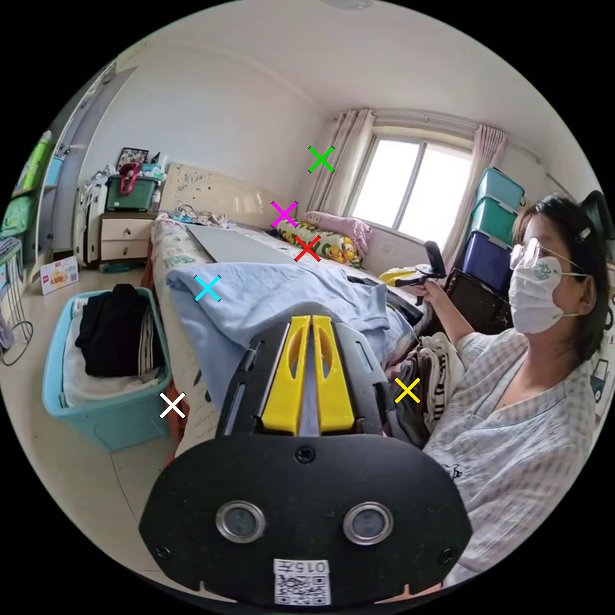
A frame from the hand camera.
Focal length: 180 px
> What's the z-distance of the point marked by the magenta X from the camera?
10.9 ft.
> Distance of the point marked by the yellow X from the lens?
1.8 ft.
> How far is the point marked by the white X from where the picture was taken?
1.1 ft.
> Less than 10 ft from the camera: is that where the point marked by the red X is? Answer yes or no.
Yes.
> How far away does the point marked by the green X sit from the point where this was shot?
9.0 ft.
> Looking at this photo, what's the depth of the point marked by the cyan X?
1.0 ft.
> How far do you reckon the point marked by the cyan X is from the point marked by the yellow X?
2.2 ft.
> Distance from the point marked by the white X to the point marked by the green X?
13.3 ft.
